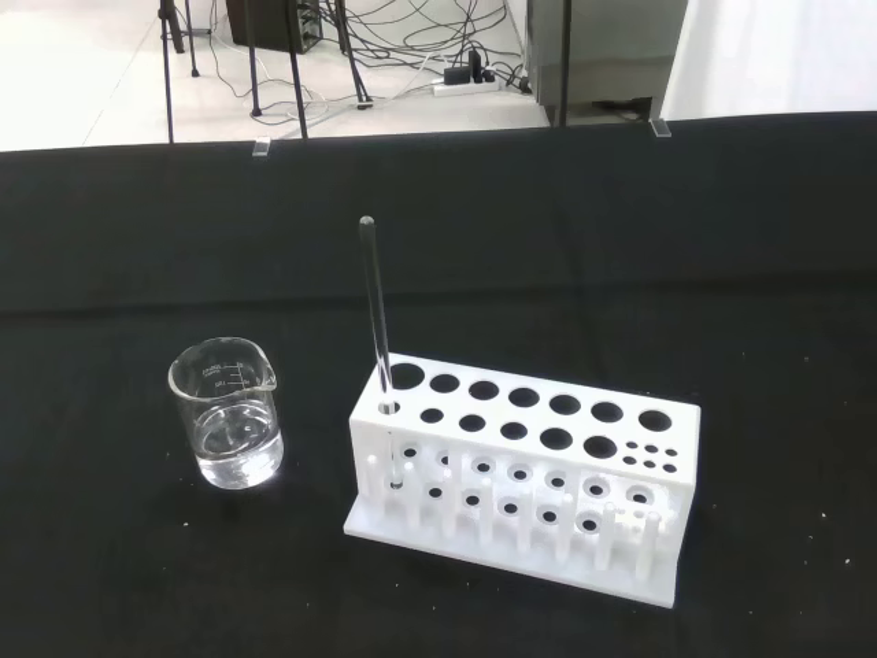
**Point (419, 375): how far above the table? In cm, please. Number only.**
8.1

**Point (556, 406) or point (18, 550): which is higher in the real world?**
point (556, 406)

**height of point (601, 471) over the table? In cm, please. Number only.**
8.6

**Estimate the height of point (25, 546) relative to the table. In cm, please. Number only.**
0.0

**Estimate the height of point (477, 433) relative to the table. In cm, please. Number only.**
8.9

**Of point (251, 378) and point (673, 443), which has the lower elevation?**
point (251, 378)

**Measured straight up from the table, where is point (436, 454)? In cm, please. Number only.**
6.0

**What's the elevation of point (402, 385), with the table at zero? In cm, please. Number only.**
7.8

